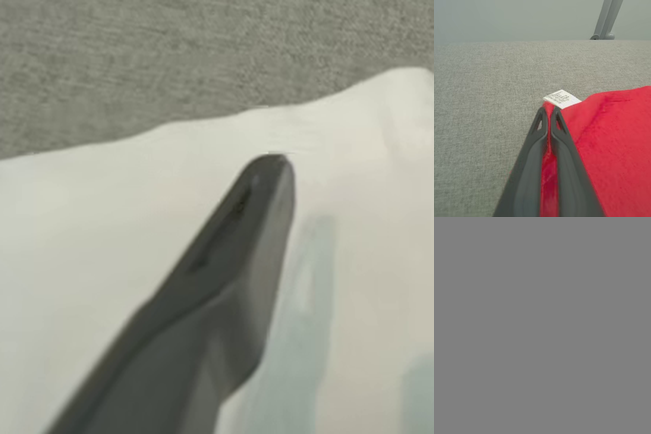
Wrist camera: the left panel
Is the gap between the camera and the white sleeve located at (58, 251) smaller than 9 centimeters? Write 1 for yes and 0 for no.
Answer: 0
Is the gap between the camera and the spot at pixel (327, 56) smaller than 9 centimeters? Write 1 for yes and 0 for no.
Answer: 0
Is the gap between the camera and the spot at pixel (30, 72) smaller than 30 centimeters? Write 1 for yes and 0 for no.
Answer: 1
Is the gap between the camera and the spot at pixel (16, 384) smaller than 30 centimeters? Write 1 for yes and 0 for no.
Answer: 1
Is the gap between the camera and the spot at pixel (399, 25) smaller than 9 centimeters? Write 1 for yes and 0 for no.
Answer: 0
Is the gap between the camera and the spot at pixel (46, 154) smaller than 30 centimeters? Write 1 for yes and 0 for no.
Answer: 1
